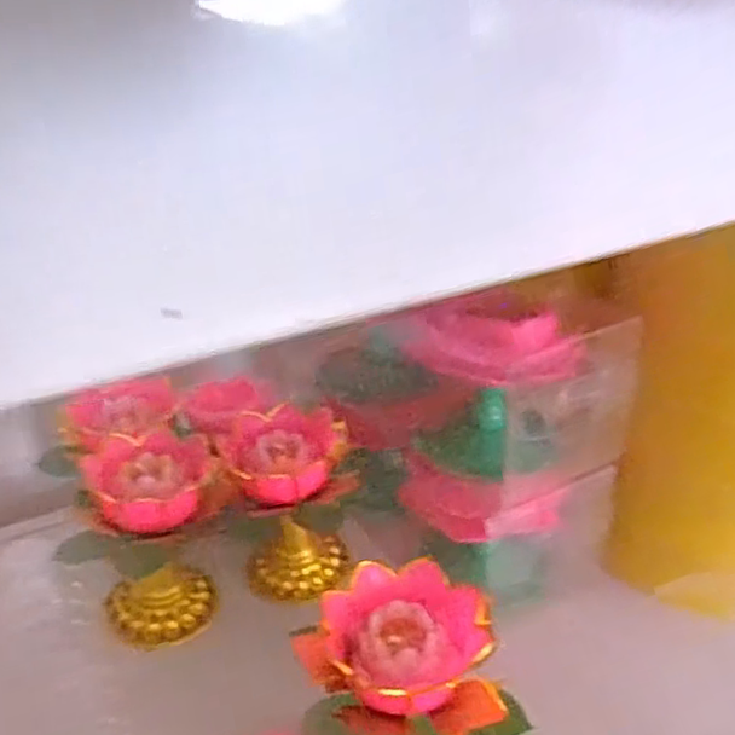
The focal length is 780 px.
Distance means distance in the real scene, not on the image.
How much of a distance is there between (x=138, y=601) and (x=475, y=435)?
21.5cm

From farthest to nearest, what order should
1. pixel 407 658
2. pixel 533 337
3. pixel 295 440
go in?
1. pixel 295 440
2. pixel 533 337
3. pixel 407 658

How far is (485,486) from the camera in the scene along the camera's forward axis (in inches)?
17.18

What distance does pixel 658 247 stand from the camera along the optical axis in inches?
16.93

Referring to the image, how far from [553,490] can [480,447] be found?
0.047m

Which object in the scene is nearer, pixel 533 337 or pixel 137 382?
pixel 533 337

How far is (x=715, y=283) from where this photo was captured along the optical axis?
1.384 ft

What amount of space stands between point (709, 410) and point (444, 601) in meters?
0.199

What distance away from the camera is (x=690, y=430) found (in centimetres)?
43.8

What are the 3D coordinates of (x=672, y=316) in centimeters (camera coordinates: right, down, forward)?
(17.0, -2.9, 43.5)

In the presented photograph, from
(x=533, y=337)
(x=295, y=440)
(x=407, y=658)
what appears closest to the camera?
(x=407, y=658)

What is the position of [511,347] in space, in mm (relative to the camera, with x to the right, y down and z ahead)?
(76, -10, 409)

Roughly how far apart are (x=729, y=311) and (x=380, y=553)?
0.252 meters

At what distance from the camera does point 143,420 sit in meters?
0.463

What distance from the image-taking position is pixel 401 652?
320 mm

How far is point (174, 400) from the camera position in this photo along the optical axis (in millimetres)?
479

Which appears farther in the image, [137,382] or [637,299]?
[137,382]

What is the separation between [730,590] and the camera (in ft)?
1.424

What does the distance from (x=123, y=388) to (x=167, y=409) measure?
37mm

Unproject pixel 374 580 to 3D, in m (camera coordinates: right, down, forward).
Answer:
(0.003, 0.093, 0.340)

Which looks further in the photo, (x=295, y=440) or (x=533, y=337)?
(x=295, y=440)

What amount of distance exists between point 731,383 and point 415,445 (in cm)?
17.7

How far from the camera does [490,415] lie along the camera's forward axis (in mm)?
430
